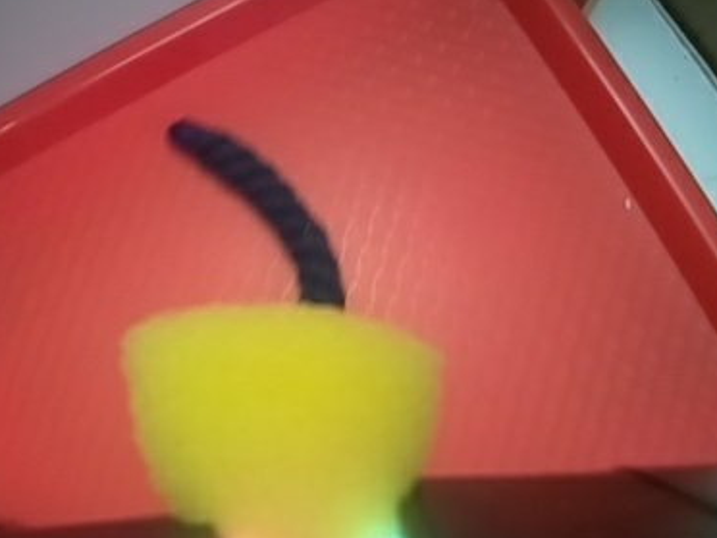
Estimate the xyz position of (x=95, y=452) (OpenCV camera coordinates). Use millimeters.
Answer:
(-108, 75, 250)

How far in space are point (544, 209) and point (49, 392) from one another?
22.3 centimetres

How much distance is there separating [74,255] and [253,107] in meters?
0.10

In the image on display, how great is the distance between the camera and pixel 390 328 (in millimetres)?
263

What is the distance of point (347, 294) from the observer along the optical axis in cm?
26.5

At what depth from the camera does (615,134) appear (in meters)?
0.27

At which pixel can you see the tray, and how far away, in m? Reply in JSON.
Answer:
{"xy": [557, 278], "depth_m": 0.268}

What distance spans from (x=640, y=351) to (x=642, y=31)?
0.15 meters

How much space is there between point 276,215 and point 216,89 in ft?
0.22

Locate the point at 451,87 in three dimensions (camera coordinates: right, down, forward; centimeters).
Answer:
(4.1, -7.9, 28.5)

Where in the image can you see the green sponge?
(282, 403)

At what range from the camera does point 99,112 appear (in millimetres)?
277

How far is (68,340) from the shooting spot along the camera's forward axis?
0.850 feet

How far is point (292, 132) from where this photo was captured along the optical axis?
27.9cm

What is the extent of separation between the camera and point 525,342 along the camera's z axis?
10.36 inches

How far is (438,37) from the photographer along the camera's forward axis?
289 mm
